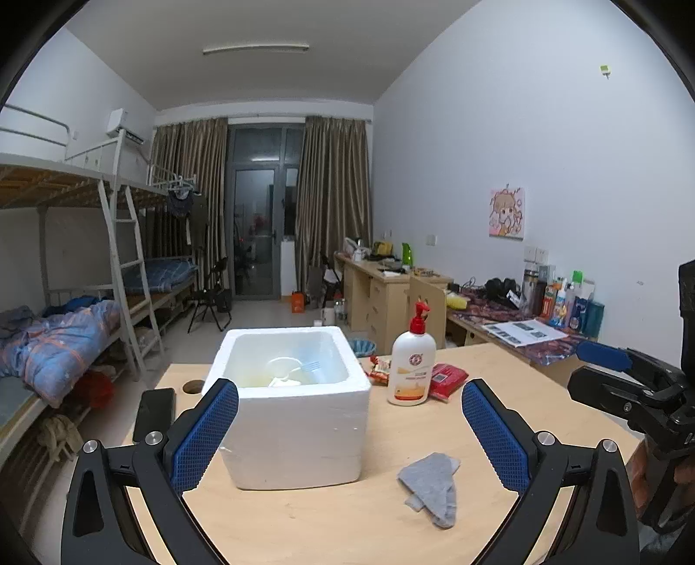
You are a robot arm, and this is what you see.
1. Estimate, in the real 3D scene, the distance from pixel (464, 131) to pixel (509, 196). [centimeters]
Around 71.0 centimeters.
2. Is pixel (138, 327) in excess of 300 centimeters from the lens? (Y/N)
N
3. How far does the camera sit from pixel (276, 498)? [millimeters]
Pixel (276, 498) sits about 261 millimeters away.
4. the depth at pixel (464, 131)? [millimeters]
About 1568 millimeters.
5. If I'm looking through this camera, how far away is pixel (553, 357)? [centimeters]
64.7 centimeters, roughly.
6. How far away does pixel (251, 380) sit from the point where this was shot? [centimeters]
Maybe 38.1 centimeters.
